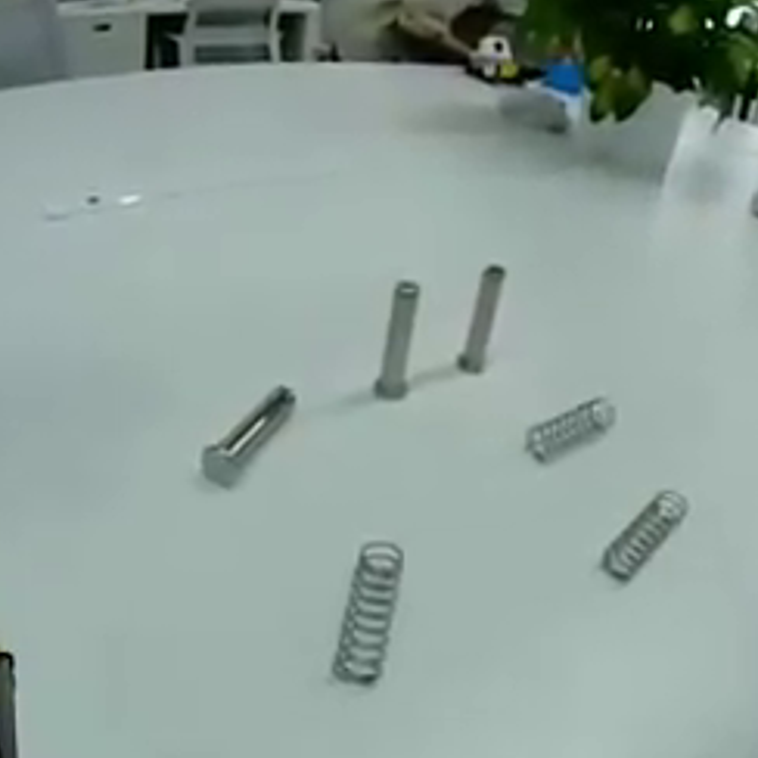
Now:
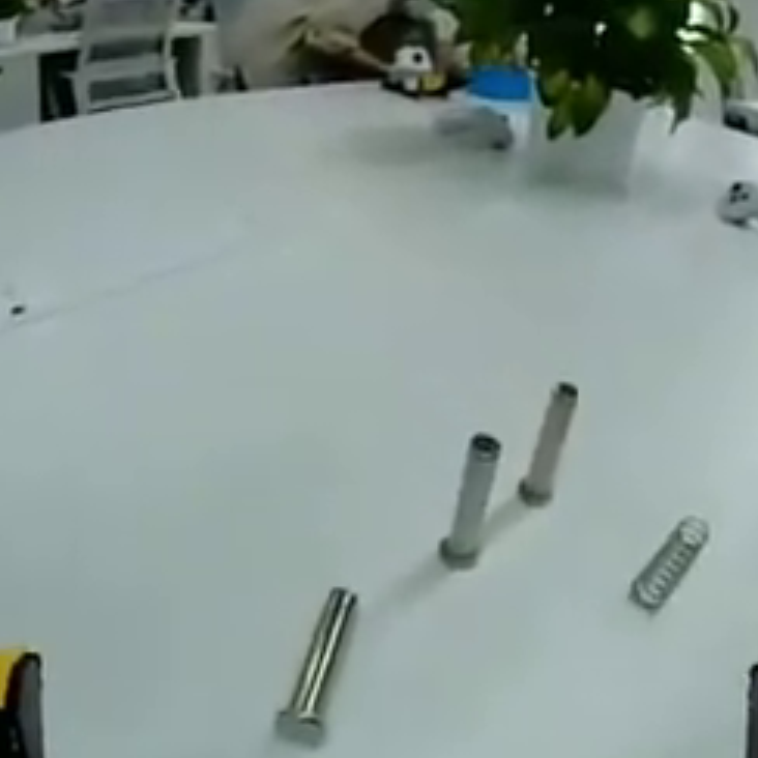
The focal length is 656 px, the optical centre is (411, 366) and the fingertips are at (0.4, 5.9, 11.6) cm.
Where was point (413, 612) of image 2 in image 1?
[342, 419]
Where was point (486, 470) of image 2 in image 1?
[407, 315]
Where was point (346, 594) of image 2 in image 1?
[288, 393]
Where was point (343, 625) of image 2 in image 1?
[280, 412]
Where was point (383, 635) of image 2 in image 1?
[311, 428]
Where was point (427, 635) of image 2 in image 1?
[345, 434]
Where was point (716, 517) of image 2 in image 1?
[628, 411]
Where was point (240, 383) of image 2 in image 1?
[262, 267]
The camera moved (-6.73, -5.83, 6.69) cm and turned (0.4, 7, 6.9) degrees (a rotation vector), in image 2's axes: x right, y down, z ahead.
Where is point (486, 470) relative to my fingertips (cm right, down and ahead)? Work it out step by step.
Same point in image 1: (407, 315)
Lens distortion: small
Without the rotation = (407, 315) rotated by (-0.4, -7, -6.9) degrees = (321, 325)
Parallax in x = 321 − 486 = -165 px
Pixels from centre = 321 − 411 = -90 px
Depth = (focal length × move right − pixels from centre × move ahead) ÷ parallax = (656 × (-6.73) − (-90) × 6.69) ÷ (-165) = (-4414.88 − (-602.1)) ÷ (-165) = -3812.78 ÷ (-165) = 23.1 cm
Right of the camera = (x − centre x) × depth ÷ focal length = (486 − 411) × 23.1 ÷ 656 = 2.6 cm
Down from the camera = (y − centre y) × depth ÷ focal length = (470 − 366) × 23.1 ÷ 656 = 3.7 cm
Offset = (right, down, depth) − fingertips = (2.6, 3.7, 23.1) − (0.4, 5.9, 11.6) = (2.2, -2.2, 11.5) cm
If I closed now, would that point be between the fingertips? no
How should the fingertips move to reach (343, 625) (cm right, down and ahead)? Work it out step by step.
Same point in image 1: (280, 412)
Lens distortion: too large to triangulate
Estimated depth ≈ 21.6 cm
Right of the camera ≈ -2.4 cm
Down from the camera ≈ 9.1 cm
Offset = (right, down, depth) − fingertips = (-2.4, 9.1, 21.6) − (0.4, 5.9, 11.6) = (-2.8, 3.2, 10.0) cm
If I closed now, would that point be between the fingertips? no
